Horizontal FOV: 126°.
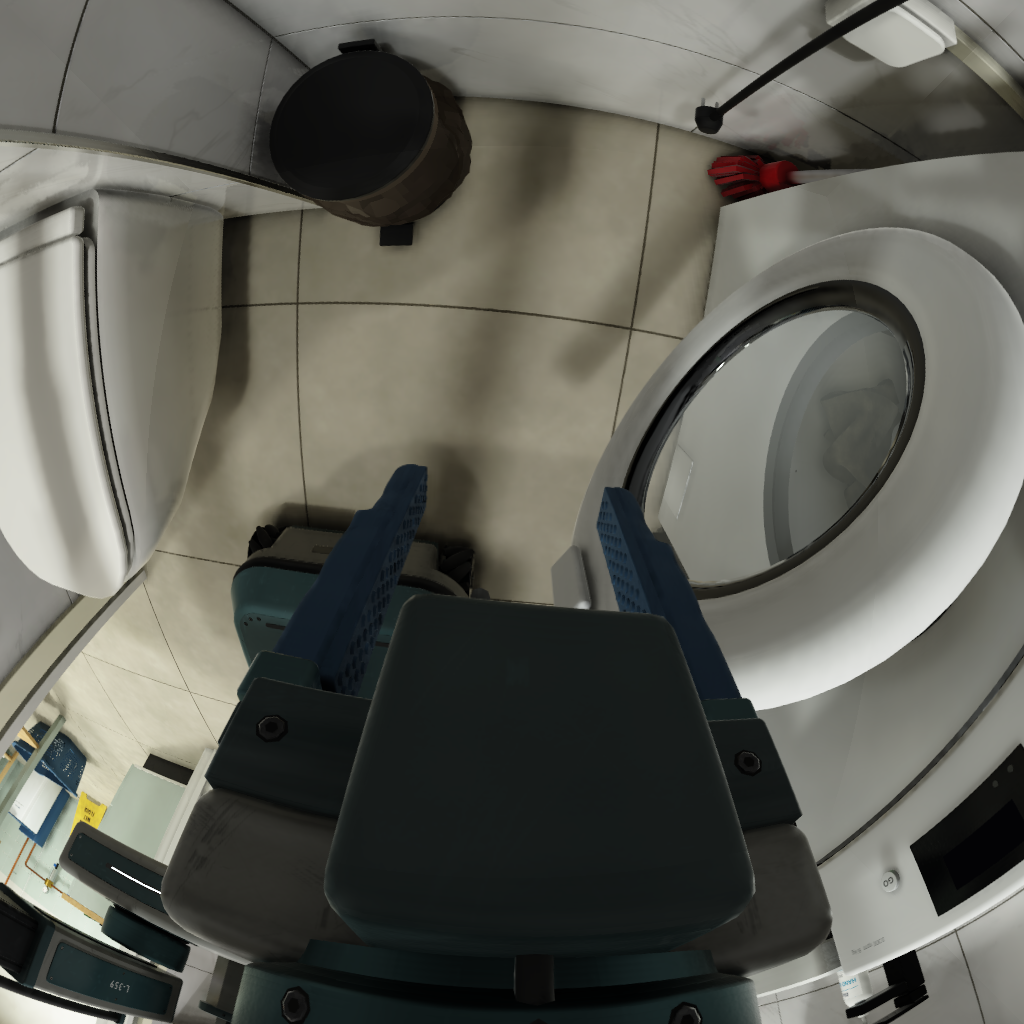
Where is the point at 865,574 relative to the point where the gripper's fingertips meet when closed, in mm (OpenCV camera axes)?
(161, 34, 1)

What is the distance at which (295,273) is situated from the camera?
0.694 meters

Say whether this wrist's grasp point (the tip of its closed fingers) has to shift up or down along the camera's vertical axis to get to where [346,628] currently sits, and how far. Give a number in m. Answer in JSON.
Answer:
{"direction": "down", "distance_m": 0.029}

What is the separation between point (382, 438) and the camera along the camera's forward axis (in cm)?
84.3

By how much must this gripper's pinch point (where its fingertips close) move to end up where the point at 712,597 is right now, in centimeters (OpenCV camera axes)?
(12.4, 5.9, 10.0)

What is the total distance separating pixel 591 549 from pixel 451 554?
499 millimetres

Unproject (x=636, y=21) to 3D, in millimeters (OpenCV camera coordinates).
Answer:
(131, -518, 282)

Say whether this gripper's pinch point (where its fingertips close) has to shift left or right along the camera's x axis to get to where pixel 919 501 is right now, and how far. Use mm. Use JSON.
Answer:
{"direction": "right", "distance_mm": 187}

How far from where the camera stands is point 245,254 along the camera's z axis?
670 mm

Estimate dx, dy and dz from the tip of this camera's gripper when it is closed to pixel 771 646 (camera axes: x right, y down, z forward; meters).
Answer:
(0.125, 0.071, 0.027)

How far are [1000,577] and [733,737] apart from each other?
305 millimetres

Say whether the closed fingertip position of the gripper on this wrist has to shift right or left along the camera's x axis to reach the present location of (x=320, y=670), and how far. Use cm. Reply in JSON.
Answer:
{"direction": "left", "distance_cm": 3.5}

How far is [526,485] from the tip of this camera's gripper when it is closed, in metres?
0.718

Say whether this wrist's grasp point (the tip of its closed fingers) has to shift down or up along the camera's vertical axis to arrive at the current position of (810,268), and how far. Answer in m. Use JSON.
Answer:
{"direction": "up", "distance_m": 0.220}

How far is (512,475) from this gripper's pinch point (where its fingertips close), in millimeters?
710

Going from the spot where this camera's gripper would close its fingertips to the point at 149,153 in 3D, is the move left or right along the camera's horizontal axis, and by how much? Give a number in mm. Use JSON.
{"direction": "left", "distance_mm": 315}

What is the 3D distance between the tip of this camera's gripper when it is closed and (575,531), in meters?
0.312

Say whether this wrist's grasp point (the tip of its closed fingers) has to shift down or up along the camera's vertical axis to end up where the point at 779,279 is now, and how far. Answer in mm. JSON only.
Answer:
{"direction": "up", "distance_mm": 226}

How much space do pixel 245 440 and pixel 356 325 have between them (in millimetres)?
343

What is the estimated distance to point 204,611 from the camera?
106.6 centimetres
